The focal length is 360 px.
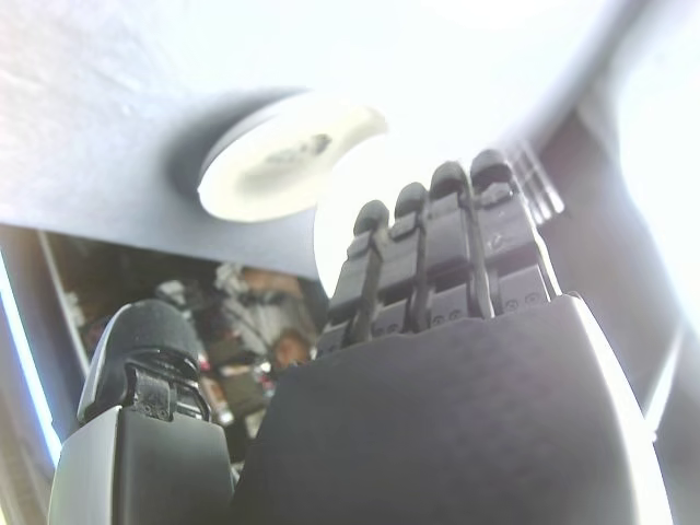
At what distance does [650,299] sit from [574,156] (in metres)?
0.28

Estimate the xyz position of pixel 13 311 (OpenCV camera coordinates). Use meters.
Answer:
(-0.489, 0.044, 0.476)

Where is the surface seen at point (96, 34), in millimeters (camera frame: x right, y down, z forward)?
(-135, -119, 170)

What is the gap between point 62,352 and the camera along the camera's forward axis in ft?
1.69

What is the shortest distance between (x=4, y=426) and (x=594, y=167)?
36.63 inches

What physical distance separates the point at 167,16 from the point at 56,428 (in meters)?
0.53

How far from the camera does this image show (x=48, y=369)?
0.48 meters

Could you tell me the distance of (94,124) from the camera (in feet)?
0.72

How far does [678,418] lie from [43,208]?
2.836ft

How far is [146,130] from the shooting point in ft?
0.81

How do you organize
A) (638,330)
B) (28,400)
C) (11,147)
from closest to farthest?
(11,147)
(28,400)
(638,330)

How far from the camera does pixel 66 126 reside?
21.1 centimetres

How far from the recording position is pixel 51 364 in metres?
0.49

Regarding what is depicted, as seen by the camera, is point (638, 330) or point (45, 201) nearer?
point (45, 201)

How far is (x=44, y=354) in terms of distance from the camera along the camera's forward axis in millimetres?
487

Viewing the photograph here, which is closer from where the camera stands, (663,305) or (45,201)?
(45,201)

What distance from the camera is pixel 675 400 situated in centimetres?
58.9

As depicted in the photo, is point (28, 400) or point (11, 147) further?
point (28, 400)

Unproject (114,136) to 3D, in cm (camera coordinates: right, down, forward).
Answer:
(-17.3, -9.5, 23.7)

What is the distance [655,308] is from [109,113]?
764 millimetres

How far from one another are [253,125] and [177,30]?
99 millimetres

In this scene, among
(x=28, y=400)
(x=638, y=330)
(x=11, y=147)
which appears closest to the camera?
(x=11, y=147)

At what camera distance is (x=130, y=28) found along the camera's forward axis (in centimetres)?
17.5
